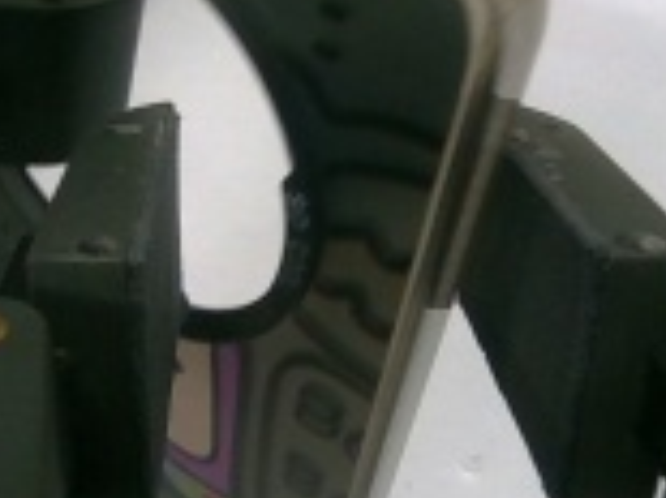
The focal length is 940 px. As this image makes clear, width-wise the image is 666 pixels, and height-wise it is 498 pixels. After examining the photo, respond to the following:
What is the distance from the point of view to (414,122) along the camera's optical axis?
84mm

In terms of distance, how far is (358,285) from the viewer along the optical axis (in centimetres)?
9.5

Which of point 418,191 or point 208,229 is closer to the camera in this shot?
point 418,191

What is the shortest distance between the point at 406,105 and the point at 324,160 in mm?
11

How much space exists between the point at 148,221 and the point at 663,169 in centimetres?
19.7

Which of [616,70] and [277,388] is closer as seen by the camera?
[277,388]

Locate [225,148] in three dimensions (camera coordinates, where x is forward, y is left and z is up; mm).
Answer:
(286, 34, 31)

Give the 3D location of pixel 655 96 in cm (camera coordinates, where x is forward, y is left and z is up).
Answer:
(25.8, -8.6, 4.2)

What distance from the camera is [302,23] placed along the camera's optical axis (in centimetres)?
8.4

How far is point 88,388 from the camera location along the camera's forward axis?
74mm

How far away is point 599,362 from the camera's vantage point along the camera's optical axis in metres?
0.080

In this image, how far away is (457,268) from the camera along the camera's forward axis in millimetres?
96

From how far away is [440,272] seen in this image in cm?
9.4

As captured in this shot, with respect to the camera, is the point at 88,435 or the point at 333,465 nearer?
the point at 88,435

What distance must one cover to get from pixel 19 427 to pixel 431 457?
179 mm

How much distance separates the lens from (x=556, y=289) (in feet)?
0.274

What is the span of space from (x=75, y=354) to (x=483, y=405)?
0.170m
